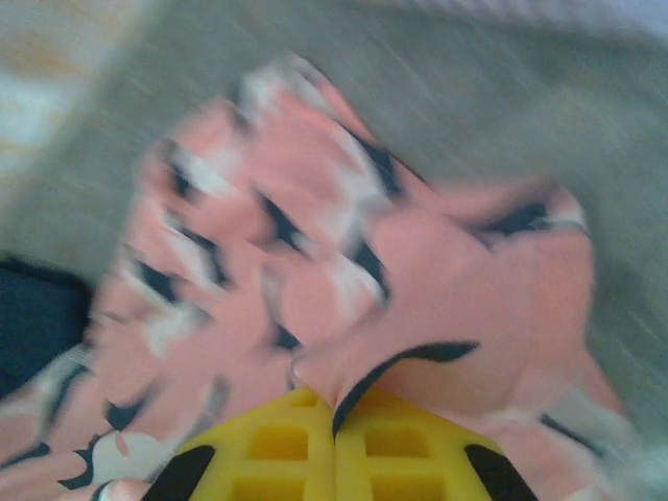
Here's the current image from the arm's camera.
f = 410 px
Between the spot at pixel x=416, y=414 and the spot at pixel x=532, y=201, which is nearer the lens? The spot at pixel x=416, y=414 is closest.
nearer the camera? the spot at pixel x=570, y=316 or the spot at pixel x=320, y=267 the spot at pixel x=570, y=316
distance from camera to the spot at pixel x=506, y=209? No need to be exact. Its depth is about 23 cm.
